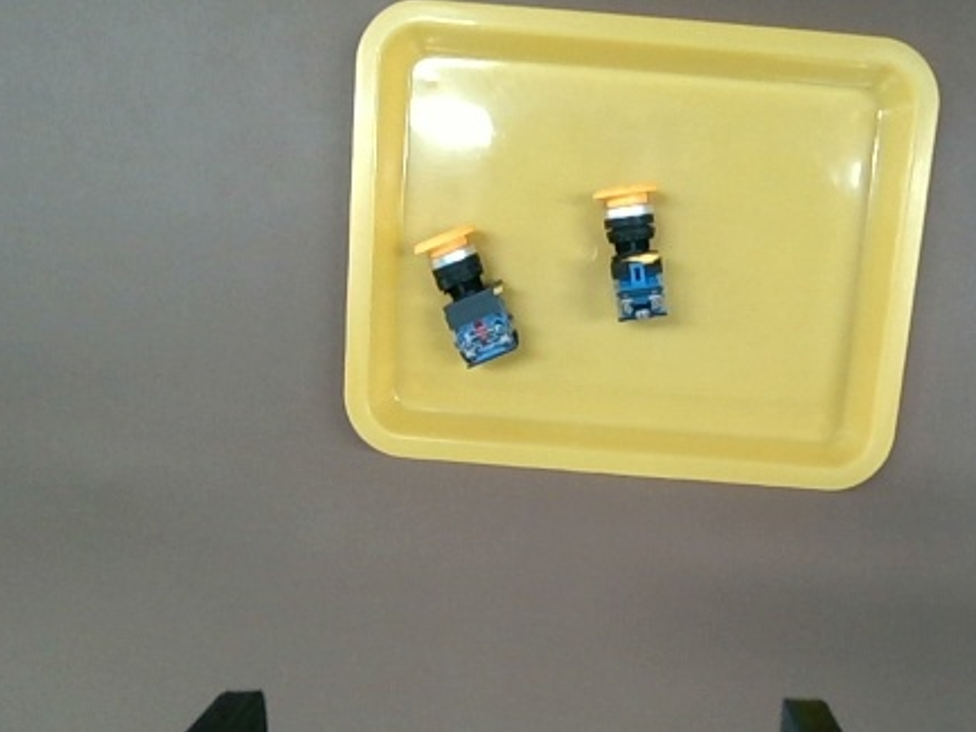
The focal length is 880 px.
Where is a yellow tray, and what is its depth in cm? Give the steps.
Position in the image: (787, 143)
Edge pixels: (352, 223), (916, 268)
Apparent span = √((916 - 352)² + (268 - 223)²) = 566 px
Physical span ≈ 33.5 cm
Depth = focal length · physical span / apparent span = 880 · 33.5 / 566 = 52.1 cm
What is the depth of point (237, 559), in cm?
57.1
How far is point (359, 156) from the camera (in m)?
0.50
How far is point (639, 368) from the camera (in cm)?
54.8
